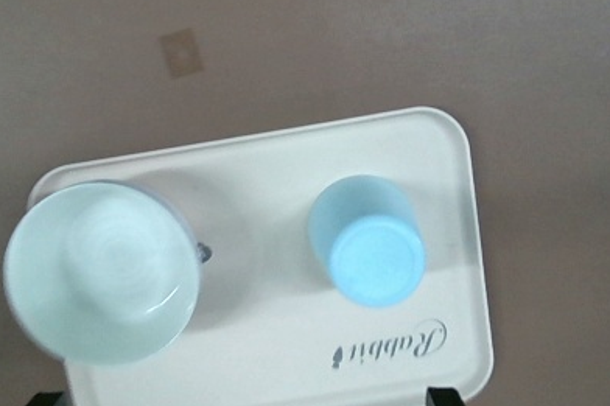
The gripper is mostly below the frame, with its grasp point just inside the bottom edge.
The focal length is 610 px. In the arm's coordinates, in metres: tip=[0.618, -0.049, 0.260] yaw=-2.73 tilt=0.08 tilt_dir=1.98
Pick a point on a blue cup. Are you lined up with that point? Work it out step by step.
Blue cup: pixel (364, 235)
Where the gripper would land: (273, 199)
Offset right in the picture ≈ 0.054 m
Offset up in the picture ≈ -0.004 m
Picture right, in the arm's axes = (cos(yaw), sin(yaw)) = (cos(-2.73), sin(-2.73)) = (-0.916, -0.400)
Picture up, in the arm's axes = (-sin(yaw), cos(yaw)) = (0.400, -0.916)
Move = offset right · picture right + offset up · picture up = 0.054 · (-0.916, -0.400) + (-0.004) · (0.400, -0.916) = (-0.051, -0.018) m
Goal = tip + move = (0.618, -0.049) + (-0.051, -0.018) = (0.567, -0.067) m
Distance to move = √((-0.051)² + (-0.018)²) = 0.054 m
Lined up (within 0.02 m)? 0.054 ≥ 0.02, so no
